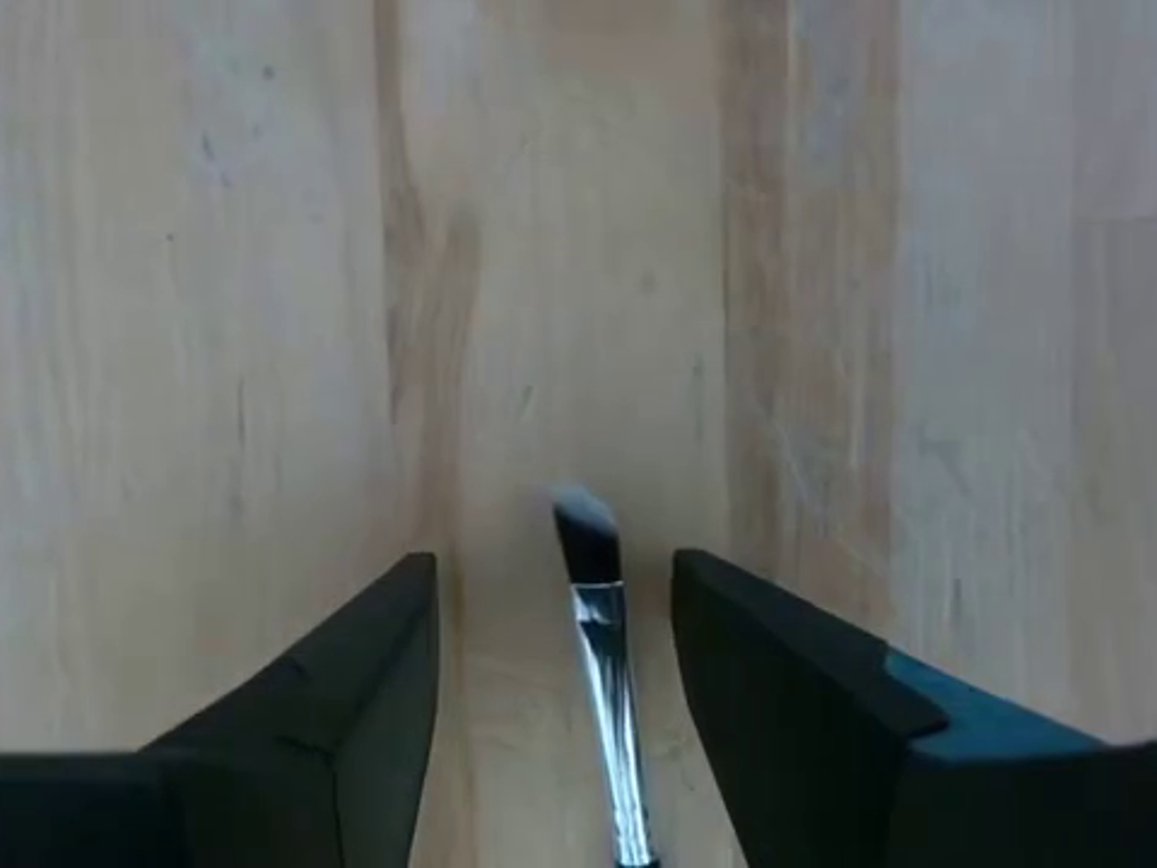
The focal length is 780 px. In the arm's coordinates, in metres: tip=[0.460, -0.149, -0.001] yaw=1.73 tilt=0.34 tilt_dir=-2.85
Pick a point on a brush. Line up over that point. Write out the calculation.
Brush: at (596, 640)
Going straight down, the gripper lands at: (544, 577)
Gap right in the picture ≈ 0.007 m
Gap up in the picture ≈ -0.007 m
Picture right, in the arm's axes = (cos(yaw), sin(yaw)) = (cos(1.73), sin(1.73)) = (-0.159, 0.987)
Picture up, in the arm's axes = (-sin(yaw), cos(yaw)) = (-0.987, -0.159)
Move = gap right × picture right + gap up × picture up = 0.007 × (-0.159, 0.987) + (-0.007) × (-0.987, -0.159) = (0.006, 0.008) m
Target = tip + move = (0.460, -0.149) + (0.006, 0.008) = (0.466, -0.141) m
Length of the move = √(0.006² + 0.008²) = 0.010 m
Lined up to begin with (within 0.02 m)? 0.010 < 0.02, so yes
